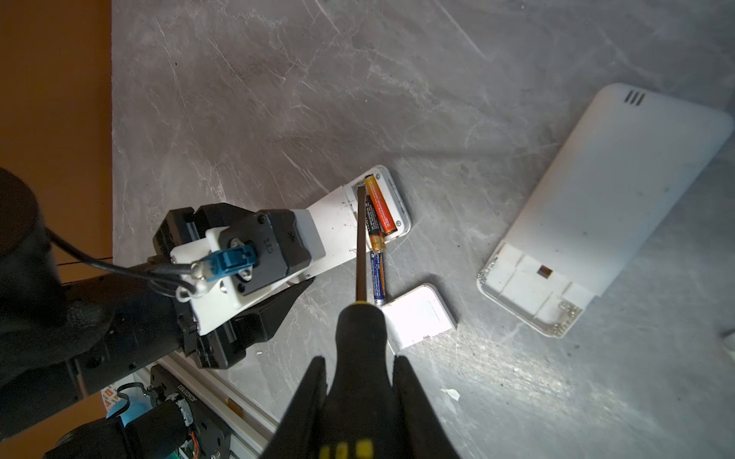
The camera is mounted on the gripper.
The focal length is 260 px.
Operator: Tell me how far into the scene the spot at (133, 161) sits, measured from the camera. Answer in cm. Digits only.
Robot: 43.9
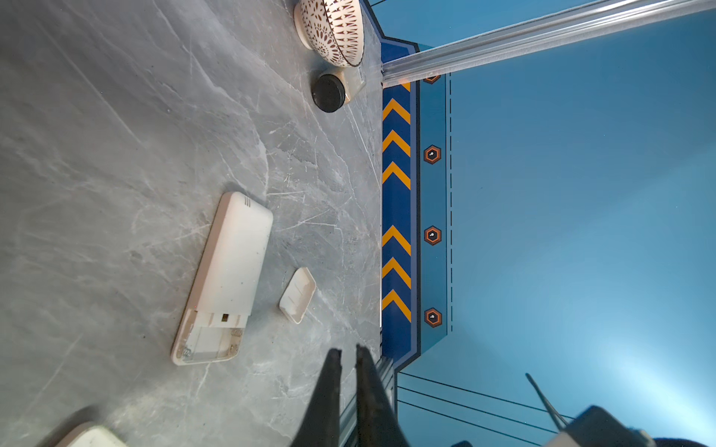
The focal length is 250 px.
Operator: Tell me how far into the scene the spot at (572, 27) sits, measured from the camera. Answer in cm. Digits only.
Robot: 50.9
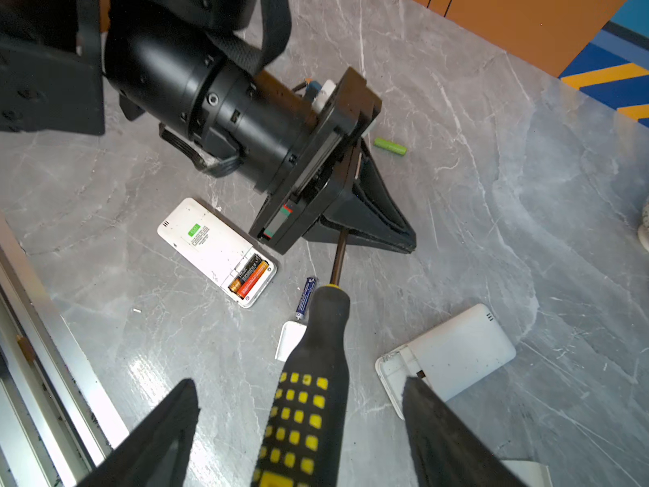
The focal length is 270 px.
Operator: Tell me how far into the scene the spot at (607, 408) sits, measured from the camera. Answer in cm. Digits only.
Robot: 28.7
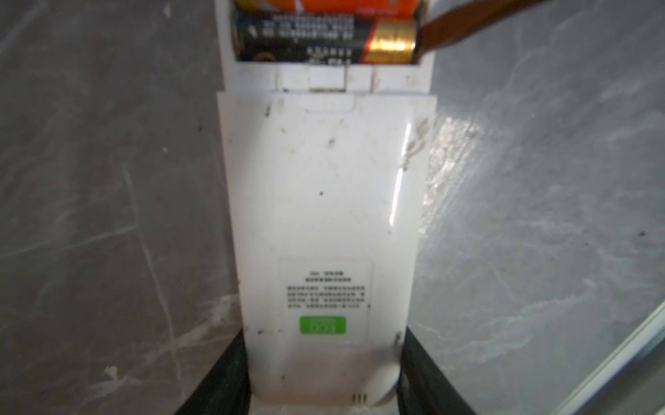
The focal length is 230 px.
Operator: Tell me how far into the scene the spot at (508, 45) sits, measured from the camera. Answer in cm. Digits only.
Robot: 6.7
